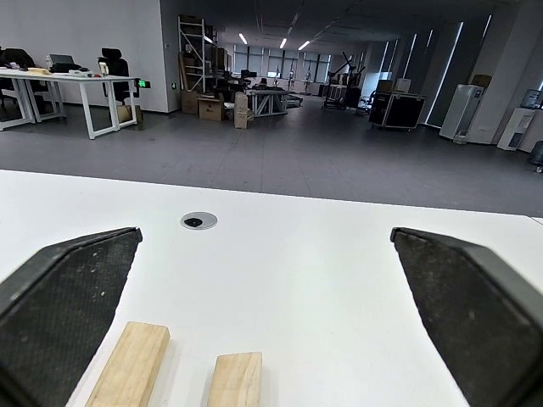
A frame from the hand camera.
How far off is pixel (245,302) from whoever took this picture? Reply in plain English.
It's 27.9 cm away.

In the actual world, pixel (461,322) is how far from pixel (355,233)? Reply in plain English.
About 36.3 cm.

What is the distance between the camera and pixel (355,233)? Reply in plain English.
Depth: 41.8 cm.

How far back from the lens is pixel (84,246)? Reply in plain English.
It's 7.3 cm away.

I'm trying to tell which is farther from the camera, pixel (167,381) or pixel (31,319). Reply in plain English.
Pixel (167,381) is further away.

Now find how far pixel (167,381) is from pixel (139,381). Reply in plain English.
Estimated: 2.7 cm.

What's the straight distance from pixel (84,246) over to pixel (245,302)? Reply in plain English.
Just about 22.4 cm.

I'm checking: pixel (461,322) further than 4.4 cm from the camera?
yes

